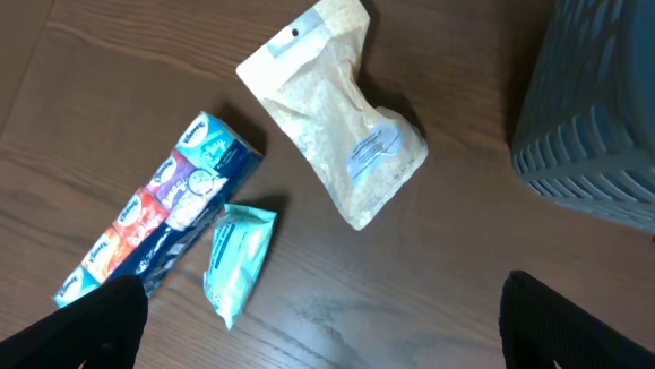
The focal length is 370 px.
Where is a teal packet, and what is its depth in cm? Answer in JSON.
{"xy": [243, 226], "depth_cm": 37.1}
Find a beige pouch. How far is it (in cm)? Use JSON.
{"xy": [362, 146], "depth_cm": 35.9}
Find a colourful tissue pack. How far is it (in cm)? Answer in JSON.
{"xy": [171, 209], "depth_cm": 37.8}
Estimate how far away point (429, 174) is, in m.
0.390
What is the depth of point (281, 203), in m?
0.418
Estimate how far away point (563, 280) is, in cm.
35.1
